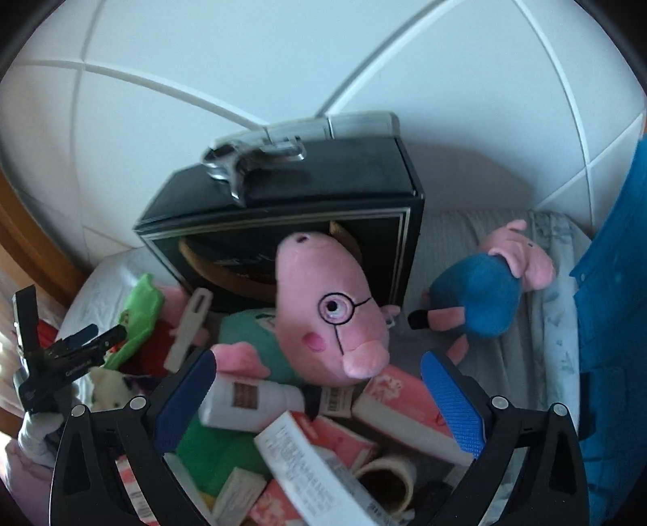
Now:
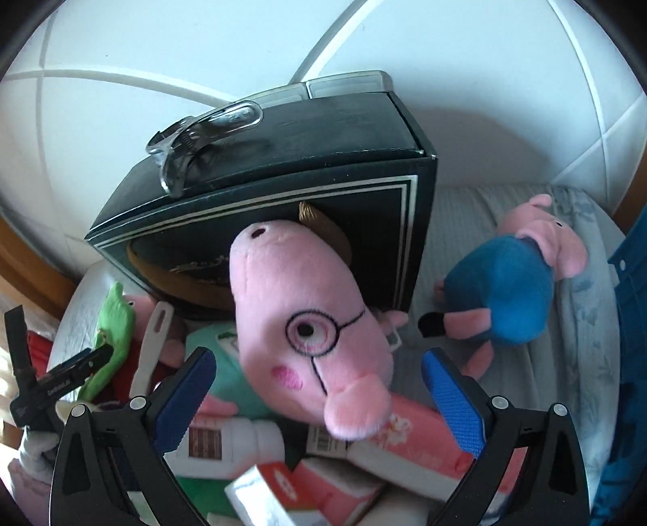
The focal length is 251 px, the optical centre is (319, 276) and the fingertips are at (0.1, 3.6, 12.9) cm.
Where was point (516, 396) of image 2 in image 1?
[489, 381]
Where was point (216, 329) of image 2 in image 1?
[253, 312]
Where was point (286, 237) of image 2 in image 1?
[323, 244]
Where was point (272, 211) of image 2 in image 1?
[310, 225]
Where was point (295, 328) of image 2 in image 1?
[325, 304]
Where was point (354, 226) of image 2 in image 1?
[366, 241]
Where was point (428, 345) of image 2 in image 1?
[415, 336]
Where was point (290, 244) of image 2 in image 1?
[325, 249]
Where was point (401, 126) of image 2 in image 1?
[403, 170]
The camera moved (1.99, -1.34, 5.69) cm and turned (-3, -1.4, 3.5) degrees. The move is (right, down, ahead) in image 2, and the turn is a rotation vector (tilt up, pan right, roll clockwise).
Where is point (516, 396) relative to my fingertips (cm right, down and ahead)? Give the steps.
Same point in image 1: (489, 381)
Lens distortion: too large to triangulate
Estimated depth ≈ 15.5 cm
Right of the camera ≈ 18.0 cm
Down from the camera ≈ 11.0 cm
Offset = (right, down, depth) - fingertips = (18.0, 11.0, 15.5) - (0.1, 3.6, 12.9) = (17.9, 7.4, 2.6) cm
Between the fingers? no
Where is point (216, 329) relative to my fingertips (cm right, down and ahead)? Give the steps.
Same point in image 1: (253, 312)
Lens distortion: too large to triangulate
Estimated depth ≈ 16.7 cm
Right of the camera ≈ -7.4 cm
Down from the camera ≈ 3.9 cm
Offset = (right, down, depth) - fingertips = (-7.4, 3.9, 16.7) - (0.1, 3.6, 12.9) = (-7.5, 0.3, 3.8) cm
Between the fingers? no
